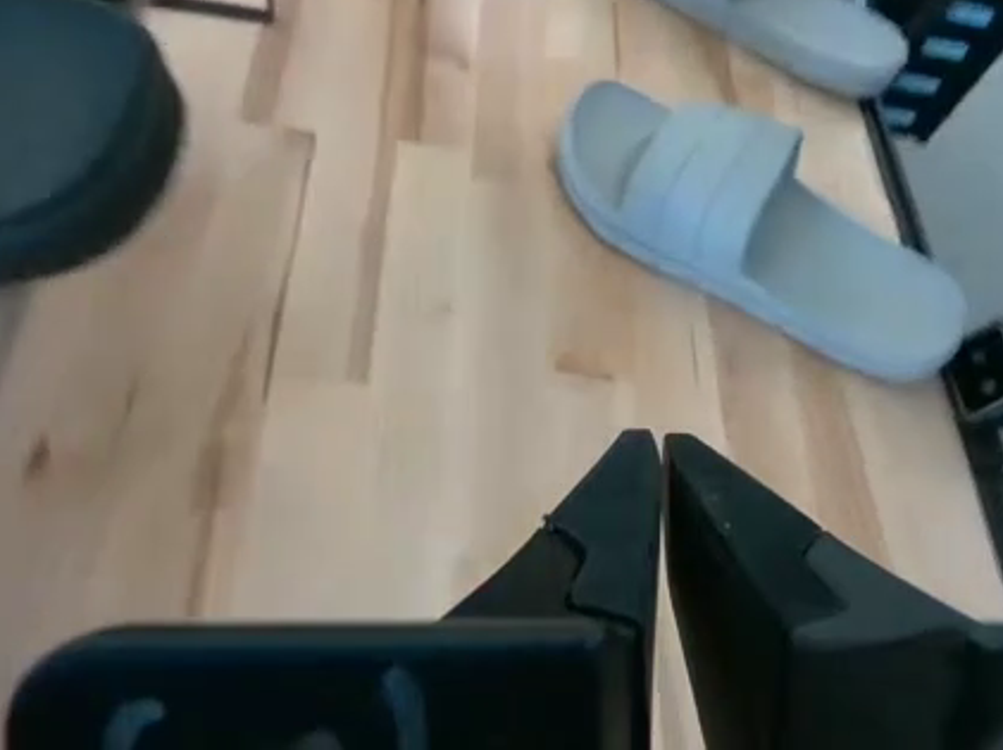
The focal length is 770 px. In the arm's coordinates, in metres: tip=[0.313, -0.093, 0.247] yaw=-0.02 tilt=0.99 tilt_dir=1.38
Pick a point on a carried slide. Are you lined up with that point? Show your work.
Carried slide: pixel (687, 191)
Where the gripper would land if lowered straight down: (463, 729)
Offset right in the picture ≈ 0.086 m
Offset up in the picture ≈ 0.249 m
Picture right, in the arm's axes = (cos(yaw), sin(yaw)) = (cos(-0.02), sin(-0.02)) = (1.000, -0.020)
Picture up, in the arm's axes = (-sin(yaw), cos(yaw)) = (0.020, 1.000)
Move = offset right * picture right + offset up * picture up = 0.086 * (1.000, -0.020) + 0.249 * (0.020, 1.000) = (0.091, 0.247) m
Goal = tip + move = (0.313, -0.093) + (0.091, 0.247) = (0.404, 0.154) m
Length of the move = sqrt(0.091^2 + 0.247^2) = 0.263 m
Lined up (within 0.02 m)? 0.263 >= 0.02, so no
